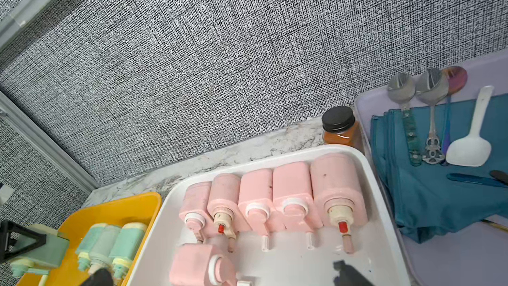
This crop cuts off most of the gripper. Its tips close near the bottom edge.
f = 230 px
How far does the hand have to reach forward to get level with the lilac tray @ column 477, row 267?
100 mm

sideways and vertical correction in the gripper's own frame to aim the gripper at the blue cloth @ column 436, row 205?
241 mm to the right, 77 mm down

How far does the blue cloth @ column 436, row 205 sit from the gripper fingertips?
293 mm

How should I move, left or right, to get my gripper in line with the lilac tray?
Right

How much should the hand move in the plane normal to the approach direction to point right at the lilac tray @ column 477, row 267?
260 mm to the right, 115 mm down

